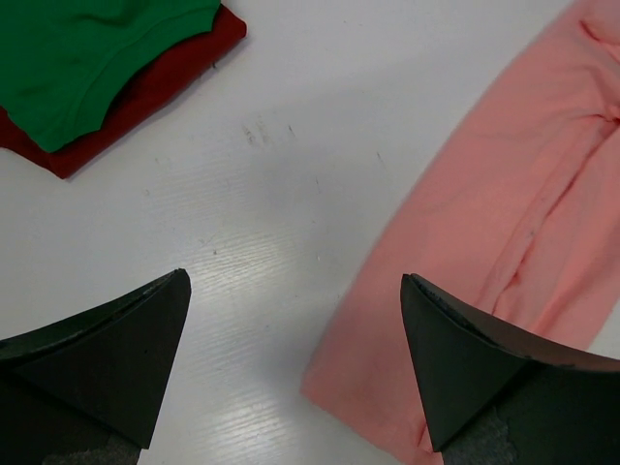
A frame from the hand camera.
> In the camera view, which way is the bright green t-shirt located at [70, 52] from the cloth located at [509, 222]: left or right?
Left
> On screen, must the bright green t-shirt located at [70, 52] move down or up to reach the cloth located at [509, 222]?
Down
> Does moving the gripper forward 45 cm result in the fingertips stopping short of the bright green t-shirt located at [70, 52]?
No
